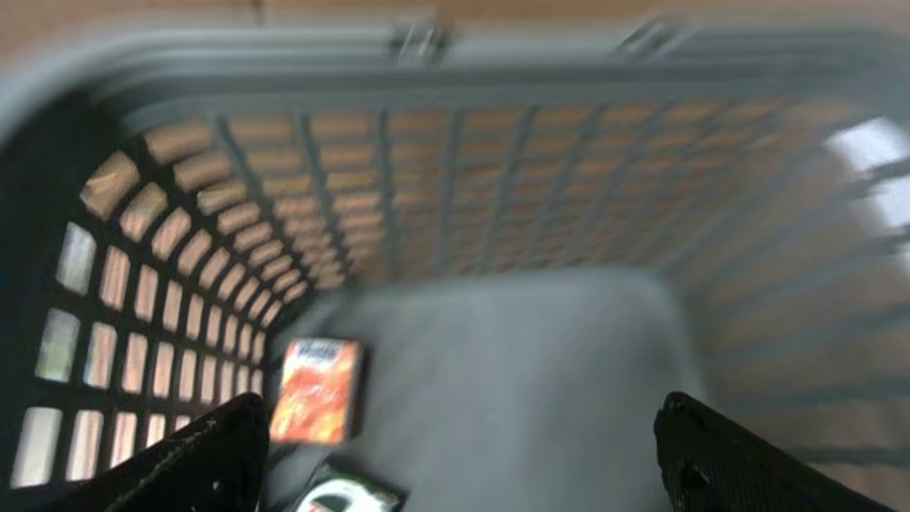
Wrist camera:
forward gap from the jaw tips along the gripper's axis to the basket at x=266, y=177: 161 millimeters
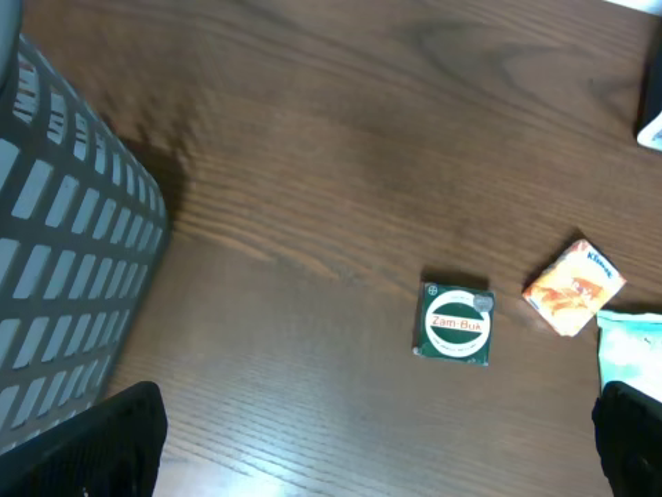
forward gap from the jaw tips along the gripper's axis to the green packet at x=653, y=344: 240 millimeters
